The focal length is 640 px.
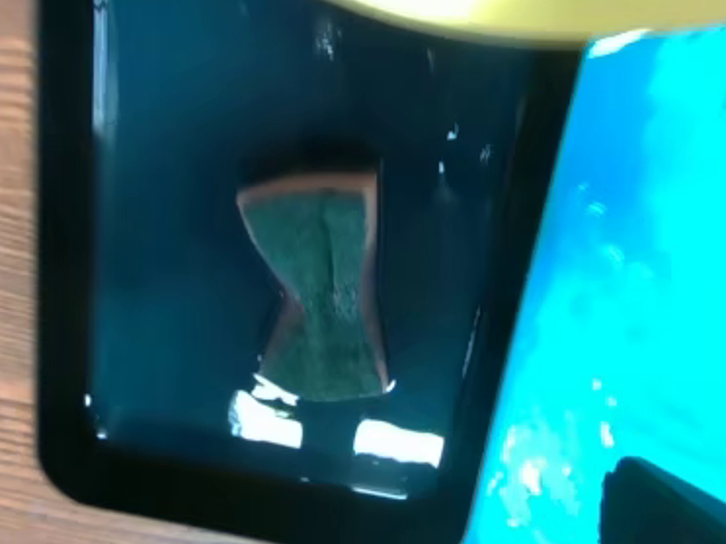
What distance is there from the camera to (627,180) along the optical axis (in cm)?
25.4

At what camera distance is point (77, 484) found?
0.904 feet

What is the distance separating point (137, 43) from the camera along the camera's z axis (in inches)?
9.61

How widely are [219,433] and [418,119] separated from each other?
170 millimetres

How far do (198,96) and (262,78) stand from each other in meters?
0.028

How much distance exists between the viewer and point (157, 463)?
0.987 ft

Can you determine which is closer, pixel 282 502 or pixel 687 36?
pixel 687 36

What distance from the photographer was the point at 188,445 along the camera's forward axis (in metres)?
0.301

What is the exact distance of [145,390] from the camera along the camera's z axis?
29.3cm

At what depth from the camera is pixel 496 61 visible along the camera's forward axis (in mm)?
241

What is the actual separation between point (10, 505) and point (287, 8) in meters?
0.291

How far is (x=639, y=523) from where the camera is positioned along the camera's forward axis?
0.091m

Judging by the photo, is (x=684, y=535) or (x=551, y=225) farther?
(x=551, y=225)

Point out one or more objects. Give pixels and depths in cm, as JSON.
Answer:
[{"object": "green sponge", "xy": [319, 287], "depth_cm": 25.1}, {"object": "small dark navy tray", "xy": [143, 297], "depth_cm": 27.8}]

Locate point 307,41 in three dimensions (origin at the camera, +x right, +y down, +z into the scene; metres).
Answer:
(-0.022, -0.089, 0.242)

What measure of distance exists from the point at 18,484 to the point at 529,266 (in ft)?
0.919

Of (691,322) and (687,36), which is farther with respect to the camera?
(691,322)

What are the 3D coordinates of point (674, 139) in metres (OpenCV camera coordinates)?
(0.116, -0.050, 0.249)
